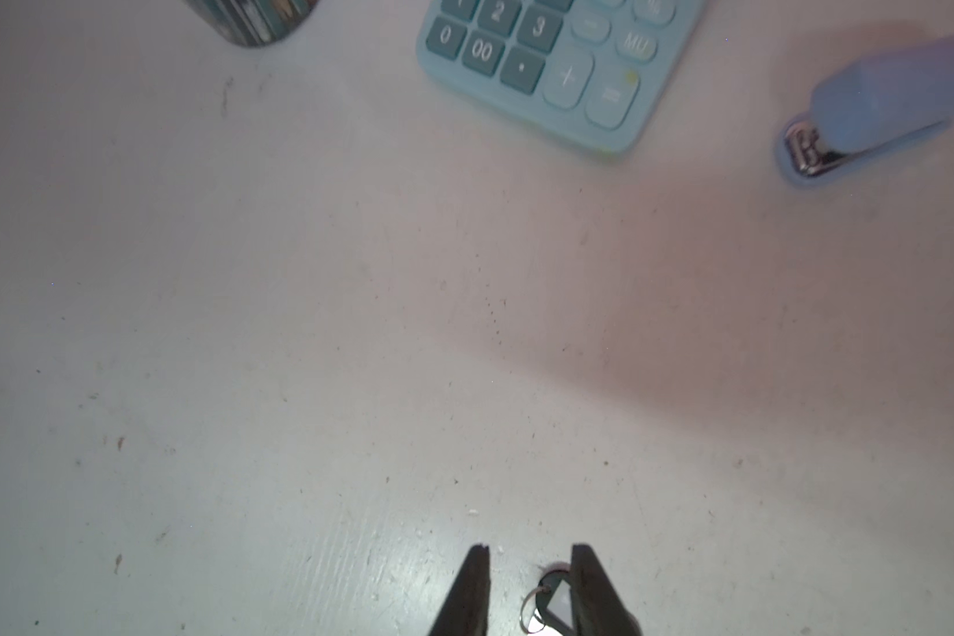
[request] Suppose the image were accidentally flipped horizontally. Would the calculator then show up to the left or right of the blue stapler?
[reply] Right
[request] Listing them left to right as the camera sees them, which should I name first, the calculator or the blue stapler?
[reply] The calculator
